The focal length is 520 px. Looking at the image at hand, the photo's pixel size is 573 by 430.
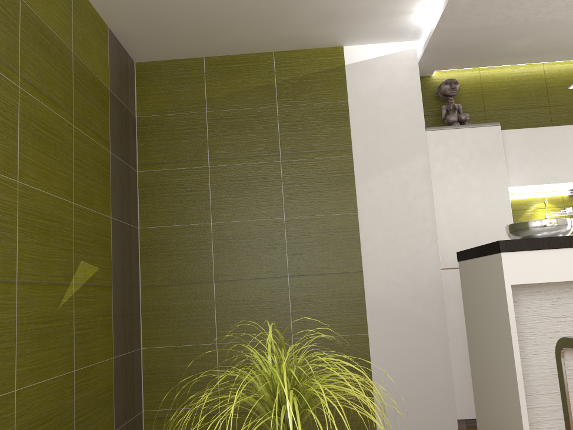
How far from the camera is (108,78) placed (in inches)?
131

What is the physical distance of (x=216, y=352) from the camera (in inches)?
141

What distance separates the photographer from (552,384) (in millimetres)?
2384

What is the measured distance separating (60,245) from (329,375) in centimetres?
173

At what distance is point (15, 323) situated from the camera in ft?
6.80

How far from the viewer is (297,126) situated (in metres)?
3.79

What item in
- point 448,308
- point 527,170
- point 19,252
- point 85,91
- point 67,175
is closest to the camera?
point 19,252

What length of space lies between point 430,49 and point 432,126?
0.65 metres

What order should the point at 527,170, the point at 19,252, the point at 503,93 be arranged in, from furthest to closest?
the point at 503,93 > the point at 527,170 > the point at 19,252

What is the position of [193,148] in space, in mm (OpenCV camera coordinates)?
(-679, -484, 3801)

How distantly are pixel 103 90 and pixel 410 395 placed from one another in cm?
279

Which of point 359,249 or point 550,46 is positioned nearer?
point 359,249

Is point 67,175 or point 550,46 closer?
point 67,175

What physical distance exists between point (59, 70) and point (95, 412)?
70.4 inches

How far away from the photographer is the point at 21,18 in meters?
2.29

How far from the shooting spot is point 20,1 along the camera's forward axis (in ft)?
7.53

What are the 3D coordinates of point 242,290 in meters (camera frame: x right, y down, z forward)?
(-0.31, 0.52, 3.64)

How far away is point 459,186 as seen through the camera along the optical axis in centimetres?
369

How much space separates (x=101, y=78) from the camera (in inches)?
126

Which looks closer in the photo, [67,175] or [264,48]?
[67,175]

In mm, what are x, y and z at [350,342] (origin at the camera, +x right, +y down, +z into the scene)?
(435, 866, 3554)

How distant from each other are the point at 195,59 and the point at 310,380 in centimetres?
309

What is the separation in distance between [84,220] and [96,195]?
0.23 metres
